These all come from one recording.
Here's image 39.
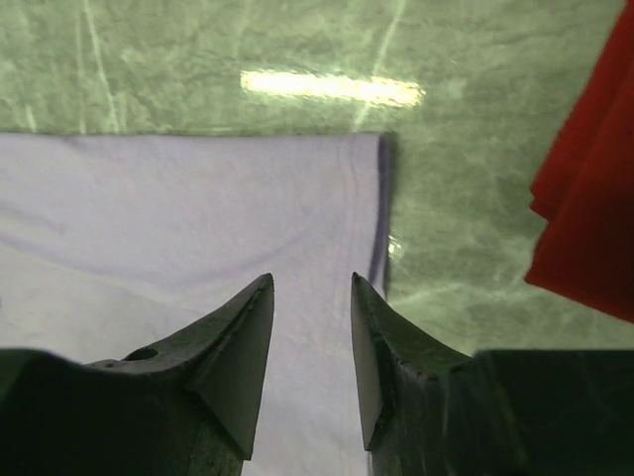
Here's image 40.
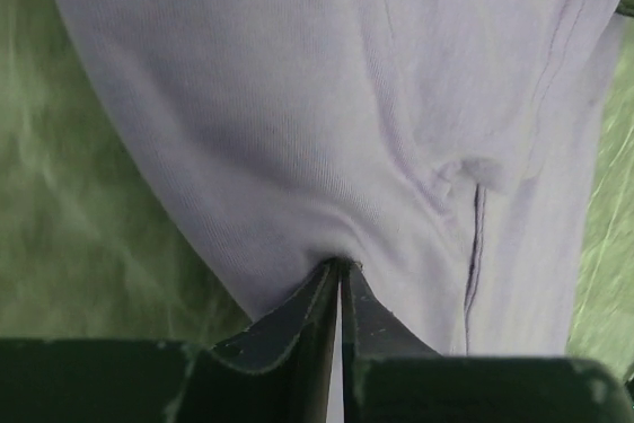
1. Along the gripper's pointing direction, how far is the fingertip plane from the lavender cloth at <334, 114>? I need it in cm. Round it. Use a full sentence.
The forward distance from the fingertips along the gripper's axis to the lavender cloth at <334, 114> is 2 cm.
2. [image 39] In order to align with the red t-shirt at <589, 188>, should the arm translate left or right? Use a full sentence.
Aligning the TCP with the red t-shirt at <589, 188> requires a shift to the right.
